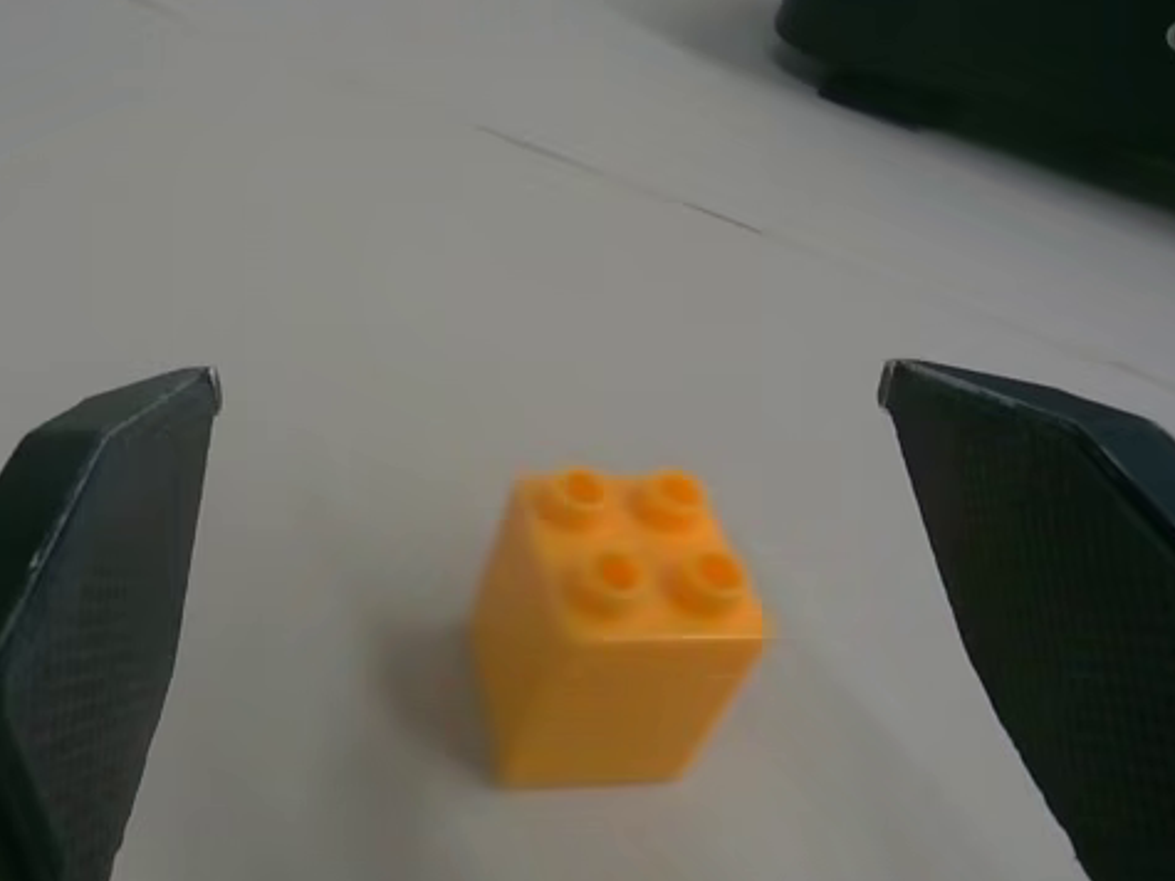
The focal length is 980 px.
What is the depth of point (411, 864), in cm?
12.5
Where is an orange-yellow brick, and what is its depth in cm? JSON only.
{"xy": [619, 617], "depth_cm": 12.4}
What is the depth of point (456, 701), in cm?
14.5
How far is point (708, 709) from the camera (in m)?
0.132
